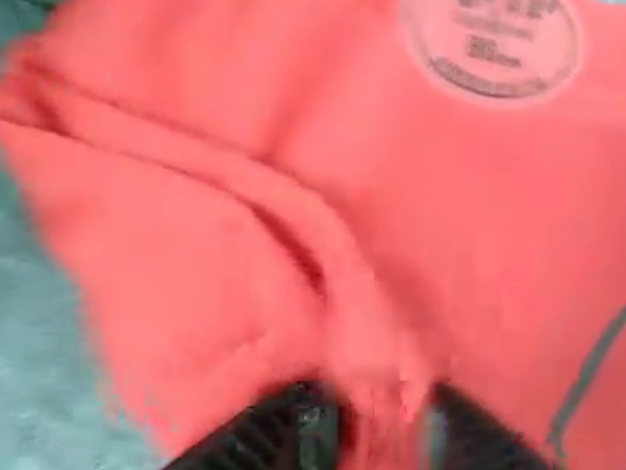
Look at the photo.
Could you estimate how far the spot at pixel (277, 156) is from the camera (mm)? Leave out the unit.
142
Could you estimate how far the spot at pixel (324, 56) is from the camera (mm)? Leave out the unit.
140
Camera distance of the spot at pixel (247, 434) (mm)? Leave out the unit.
112
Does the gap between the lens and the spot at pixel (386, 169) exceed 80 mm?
yes
